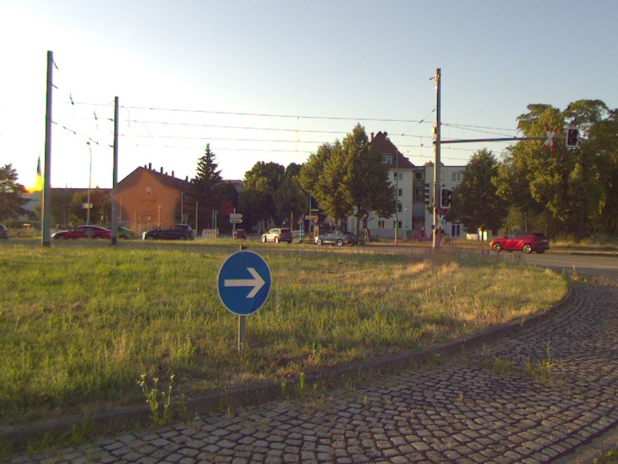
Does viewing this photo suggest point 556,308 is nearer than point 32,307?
No

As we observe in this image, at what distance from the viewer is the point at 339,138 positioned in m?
59.6

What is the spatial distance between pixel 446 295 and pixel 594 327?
2.31 meters

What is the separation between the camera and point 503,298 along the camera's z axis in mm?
9282

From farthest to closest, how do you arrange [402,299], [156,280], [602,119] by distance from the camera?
[602,119]
[156,280]
[402,299]

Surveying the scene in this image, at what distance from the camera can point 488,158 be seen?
6007 cm

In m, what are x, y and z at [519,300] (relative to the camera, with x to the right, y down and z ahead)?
(3.40, 1.07, 8.90)

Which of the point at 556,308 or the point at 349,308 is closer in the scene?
the point at 349,308

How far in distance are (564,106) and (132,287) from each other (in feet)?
178

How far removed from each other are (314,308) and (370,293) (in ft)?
6.88

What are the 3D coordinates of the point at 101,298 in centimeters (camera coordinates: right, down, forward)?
(-282, 86, 745)

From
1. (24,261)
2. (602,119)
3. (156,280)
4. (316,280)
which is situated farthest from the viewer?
(602,119)

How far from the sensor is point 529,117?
55.8m

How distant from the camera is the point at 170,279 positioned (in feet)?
32.2

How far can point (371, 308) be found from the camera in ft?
24.6

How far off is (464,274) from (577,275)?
12.7 feet

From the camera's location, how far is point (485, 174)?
5949cm

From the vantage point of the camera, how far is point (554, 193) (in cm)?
4390

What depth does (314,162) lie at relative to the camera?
6883 centimetres

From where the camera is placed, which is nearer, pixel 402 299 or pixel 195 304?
pixel 195 304

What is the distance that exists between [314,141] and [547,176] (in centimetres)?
3260

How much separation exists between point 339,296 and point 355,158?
49352mm

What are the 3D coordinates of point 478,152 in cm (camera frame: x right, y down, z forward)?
(1871, -844, 6056)
